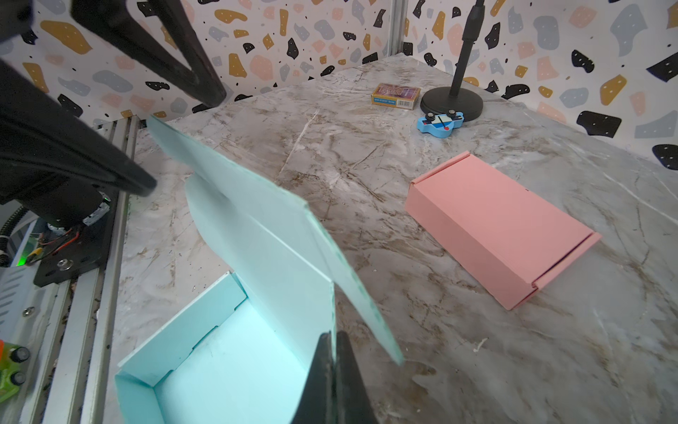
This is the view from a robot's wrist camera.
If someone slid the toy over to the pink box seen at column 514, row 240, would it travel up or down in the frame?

down

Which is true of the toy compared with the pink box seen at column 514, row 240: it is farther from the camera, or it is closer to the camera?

farther

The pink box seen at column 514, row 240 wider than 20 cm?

no

